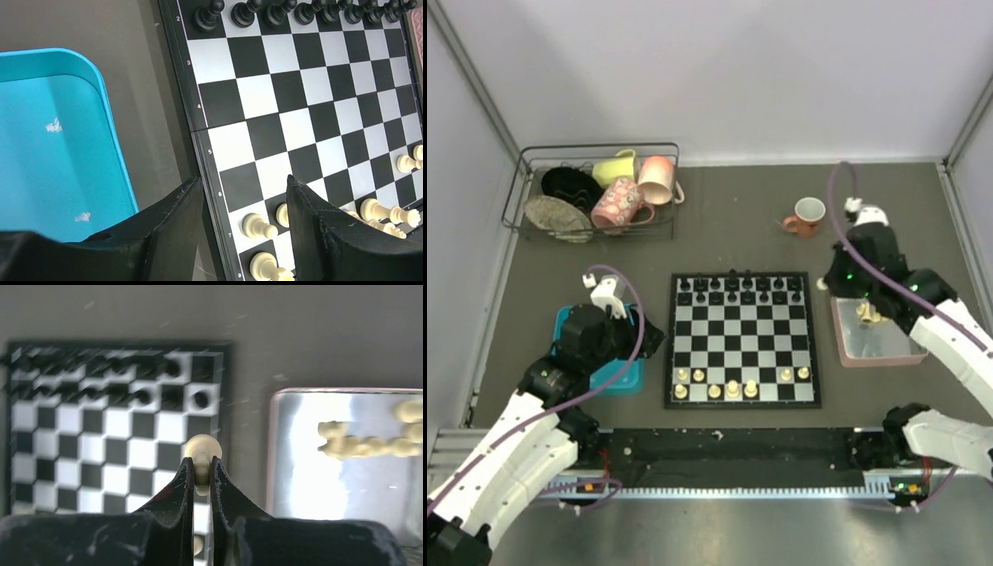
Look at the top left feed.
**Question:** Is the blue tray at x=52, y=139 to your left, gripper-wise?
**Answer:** Yes.

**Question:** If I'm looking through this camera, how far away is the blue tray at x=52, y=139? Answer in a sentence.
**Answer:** That's 0.199 m.

